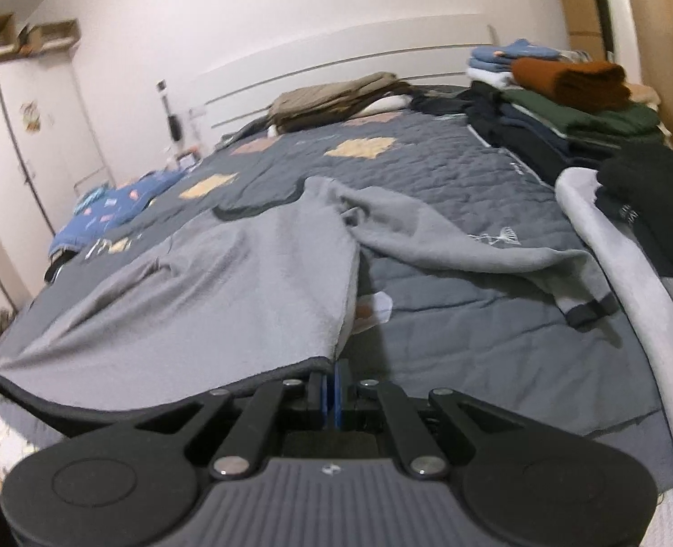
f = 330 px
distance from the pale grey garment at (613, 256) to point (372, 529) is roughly 38 centimeters
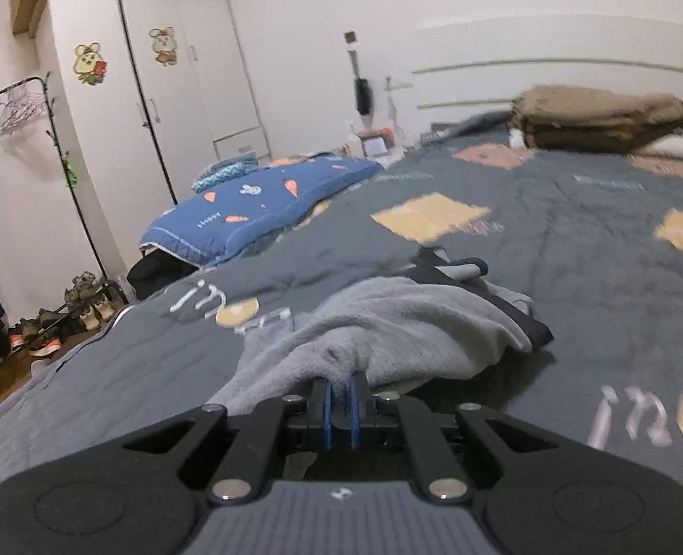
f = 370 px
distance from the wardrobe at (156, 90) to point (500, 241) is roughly 191 centimeters
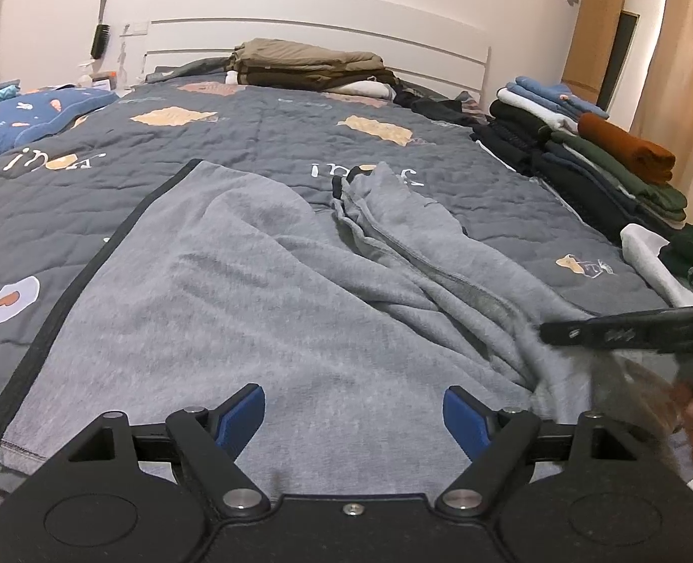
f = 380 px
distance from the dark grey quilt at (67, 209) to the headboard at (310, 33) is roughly 161 centimeters
